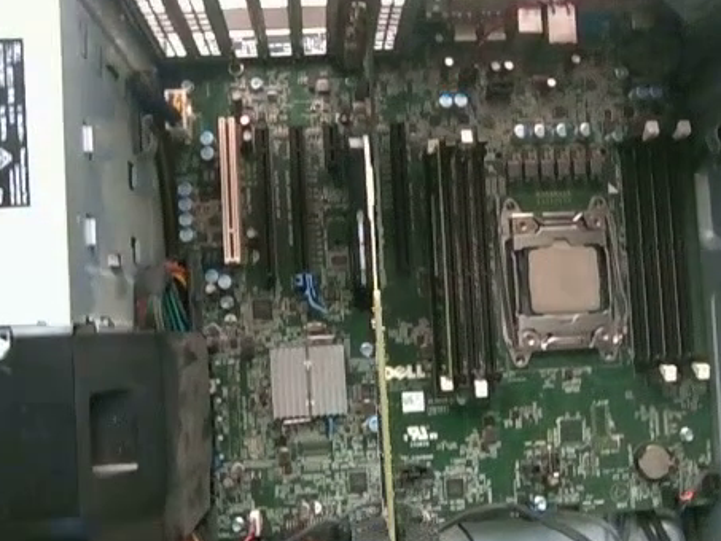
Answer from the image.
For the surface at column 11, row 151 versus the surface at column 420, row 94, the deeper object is the surface at column 420, row 94.
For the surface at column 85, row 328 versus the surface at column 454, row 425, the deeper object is the surface at column 454, row 425.
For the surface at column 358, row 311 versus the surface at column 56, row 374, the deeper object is the surface at column 358, row 311.
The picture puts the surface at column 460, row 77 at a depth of 15.6 in.
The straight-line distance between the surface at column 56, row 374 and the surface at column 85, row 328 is 0.8 in.
